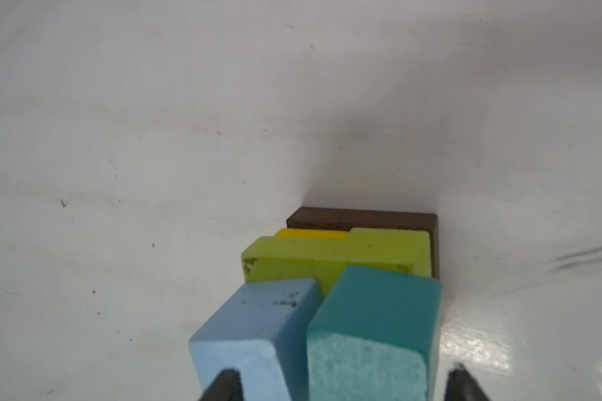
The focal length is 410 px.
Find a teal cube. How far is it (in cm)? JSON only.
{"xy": [373, 326], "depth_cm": 10.3}
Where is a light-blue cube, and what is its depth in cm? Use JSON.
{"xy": [250, 339], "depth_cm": 10.9}
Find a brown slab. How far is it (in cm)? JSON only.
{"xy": [319, 218], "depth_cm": 17.2}
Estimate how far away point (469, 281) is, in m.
0.164
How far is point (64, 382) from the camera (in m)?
0.281
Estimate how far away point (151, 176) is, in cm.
20.8
